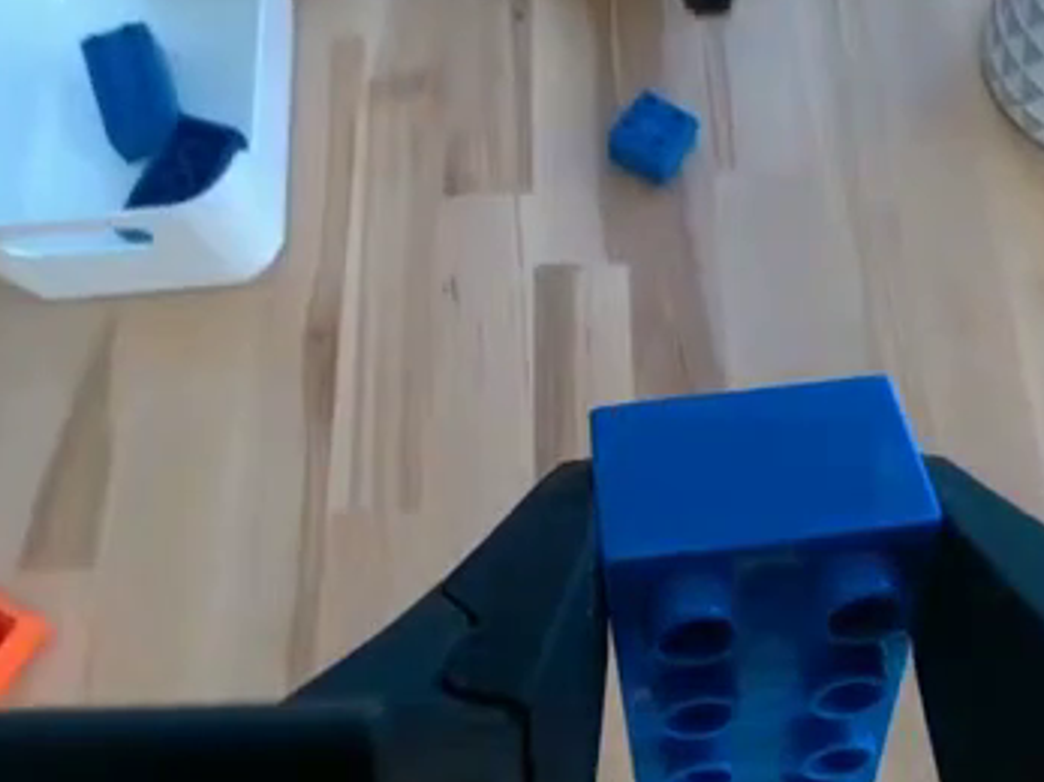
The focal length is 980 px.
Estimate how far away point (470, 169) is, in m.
0.489
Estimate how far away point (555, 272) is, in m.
0.467
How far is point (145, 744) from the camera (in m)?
0.036
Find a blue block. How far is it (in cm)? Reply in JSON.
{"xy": [765, 500], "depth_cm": 8.9}
